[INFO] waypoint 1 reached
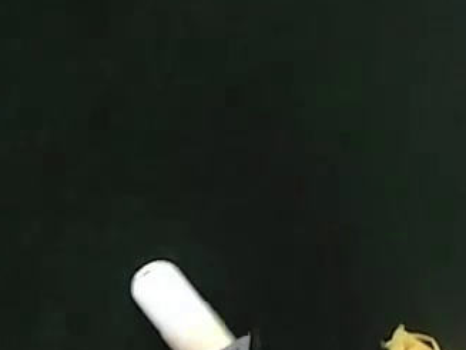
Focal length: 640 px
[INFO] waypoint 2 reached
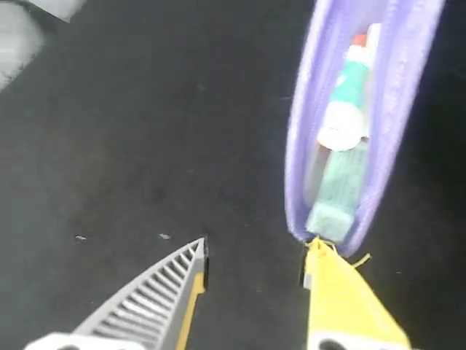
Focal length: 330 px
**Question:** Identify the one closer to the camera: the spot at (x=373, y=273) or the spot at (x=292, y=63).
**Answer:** the spot at (x=373, y=273)

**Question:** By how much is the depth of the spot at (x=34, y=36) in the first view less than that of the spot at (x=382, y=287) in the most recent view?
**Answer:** 95 mm

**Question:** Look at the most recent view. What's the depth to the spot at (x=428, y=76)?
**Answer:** 292 mm

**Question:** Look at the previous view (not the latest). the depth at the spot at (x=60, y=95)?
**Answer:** 182 mm

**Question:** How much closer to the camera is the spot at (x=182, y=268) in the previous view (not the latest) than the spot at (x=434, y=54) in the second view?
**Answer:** 104 mm

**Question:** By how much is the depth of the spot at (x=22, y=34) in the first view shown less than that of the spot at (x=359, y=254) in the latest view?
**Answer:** 110 mm

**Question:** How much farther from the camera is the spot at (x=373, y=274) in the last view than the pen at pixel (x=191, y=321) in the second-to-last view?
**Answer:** 111 mm

